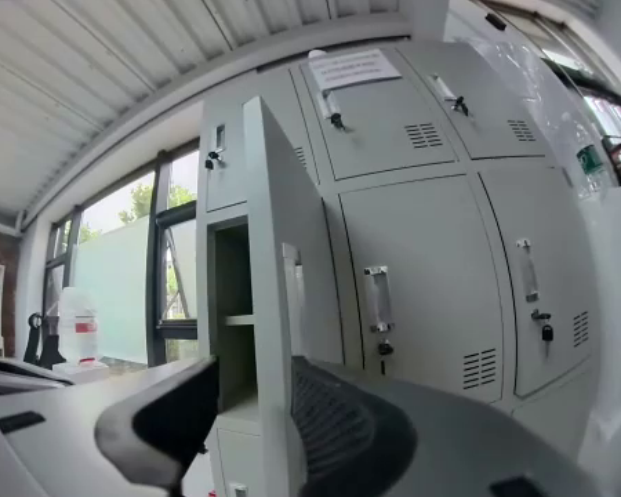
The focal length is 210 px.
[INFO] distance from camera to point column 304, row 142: 43.6 cm
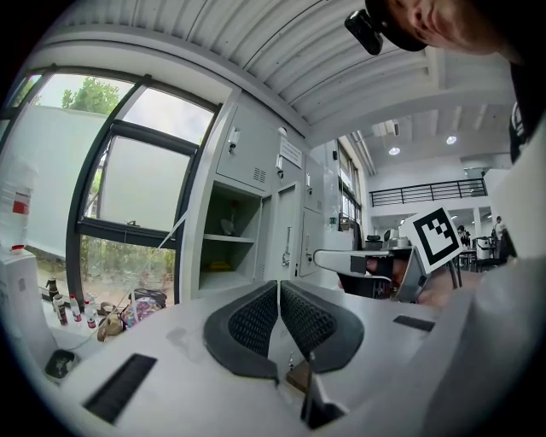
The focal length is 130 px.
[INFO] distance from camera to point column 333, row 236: 102.8 cm
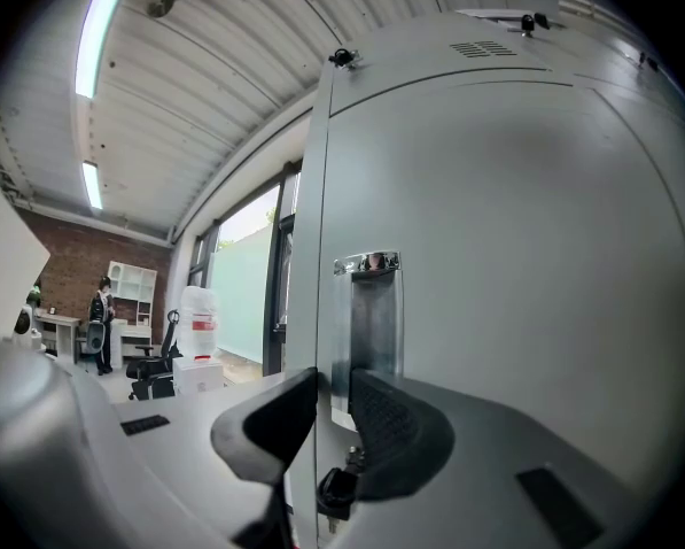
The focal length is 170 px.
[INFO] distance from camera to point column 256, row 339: 132.6 cm
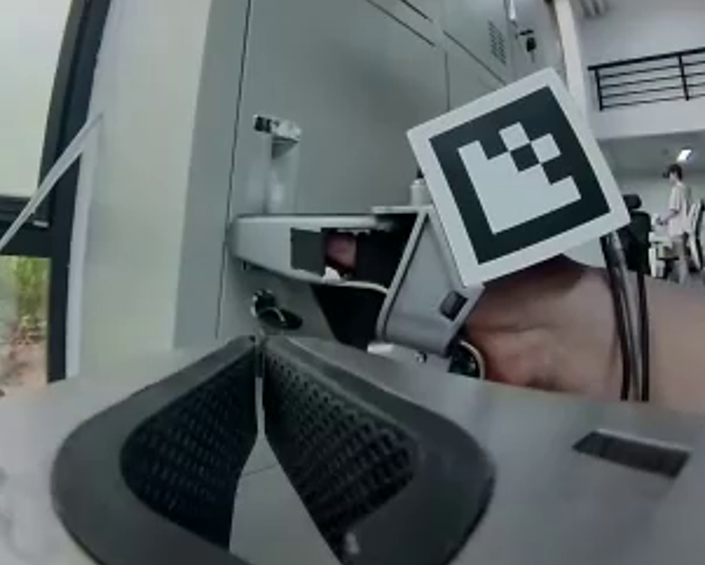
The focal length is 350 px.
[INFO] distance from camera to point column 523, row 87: 12.1 cm
